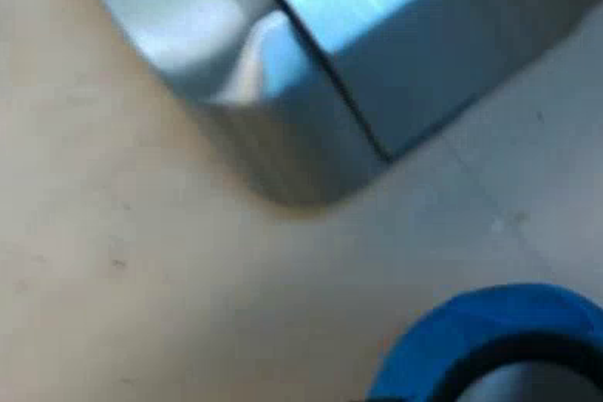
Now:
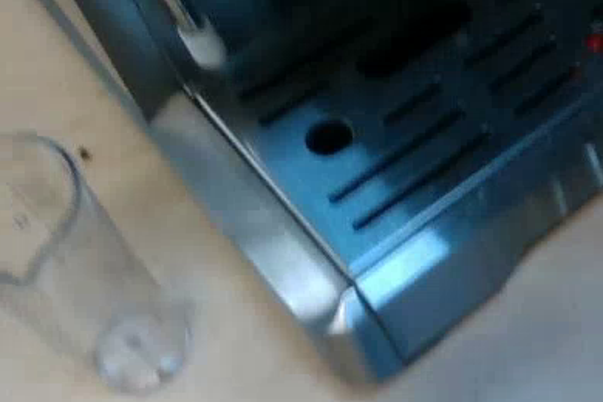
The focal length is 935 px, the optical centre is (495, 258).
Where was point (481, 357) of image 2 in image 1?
[526, 154]
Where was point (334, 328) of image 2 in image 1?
[234, 86]
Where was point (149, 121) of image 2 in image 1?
out of view
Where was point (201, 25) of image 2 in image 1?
out of view
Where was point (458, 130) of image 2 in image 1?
out of view
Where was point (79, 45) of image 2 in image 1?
out of view
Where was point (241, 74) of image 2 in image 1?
out of view
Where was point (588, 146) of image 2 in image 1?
out of view
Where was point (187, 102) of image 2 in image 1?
out of view
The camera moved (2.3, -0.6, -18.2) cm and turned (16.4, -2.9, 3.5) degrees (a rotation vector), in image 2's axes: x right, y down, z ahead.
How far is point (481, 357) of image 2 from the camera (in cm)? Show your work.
In image 1: (526, 154)
Lens distortion: small
Corrected for the turn = (526, 154) rotated by (-16.4, 2.9, -3.5) degrees = (576, 421)
Disparity in x = 576 − 481 = 95 px
Pixels from centre = 576 − 495 = 81 px
Depth = (focal length × move right − pixels from centre × move ahead) / disparity = (935 × 2.3 − 81 × (-18.2)) / 95 = (2150.5 − (-1474.2)) / 95 = 3624.7 / 95 = 38.2 cm
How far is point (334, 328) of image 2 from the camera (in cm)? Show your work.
In image 1: (234, 86)
Lens distortion: small
Corrected for the turn = (234, 86) rotated by (-16.4, 2.9, -3.5) degrees = (285, 371)
Disparity in x = 285 − 334 = -49 px
Pixels from centre = 285 − 495 = -210 px
Depth = (focal length × move right − pixels from centre × move ahead) / disparity = (935 × 2.3 − (-210) × (-18.2)) / (-49) = (2150.5 − 3822) / (-49) = -1671.5 / (-49) = 34.1 cm
